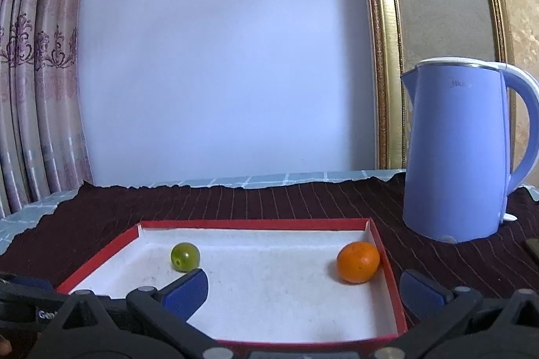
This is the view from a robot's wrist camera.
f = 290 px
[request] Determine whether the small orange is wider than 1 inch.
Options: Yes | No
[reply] Yes
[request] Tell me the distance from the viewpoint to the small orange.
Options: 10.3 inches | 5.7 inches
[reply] 10.3 inches
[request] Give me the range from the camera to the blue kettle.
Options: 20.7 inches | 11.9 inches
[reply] 11.9 inches
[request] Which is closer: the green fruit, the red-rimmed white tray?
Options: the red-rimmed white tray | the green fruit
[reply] the red-rimmed white tray
